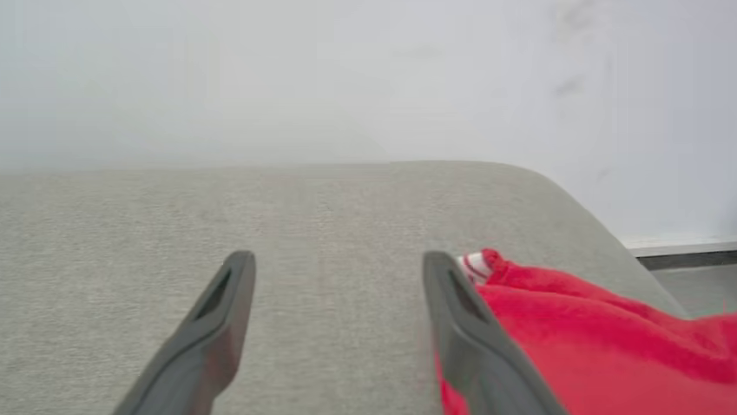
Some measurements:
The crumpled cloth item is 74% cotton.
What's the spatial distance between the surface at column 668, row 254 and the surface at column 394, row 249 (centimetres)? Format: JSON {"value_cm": 71.8}
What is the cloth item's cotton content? The cloth item is 74% cotton.
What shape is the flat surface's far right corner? Rounded, curving
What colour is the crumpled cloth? Red
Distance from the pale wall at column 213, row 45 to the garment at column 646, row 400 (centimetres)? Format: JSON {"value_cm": 51.9}
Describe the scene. A red cloth item with a small white-striped part lies on the right of a flat grey fabric-like surface. Two grey gripper fingers reach in from the bottom, and a pale wall stands behind.
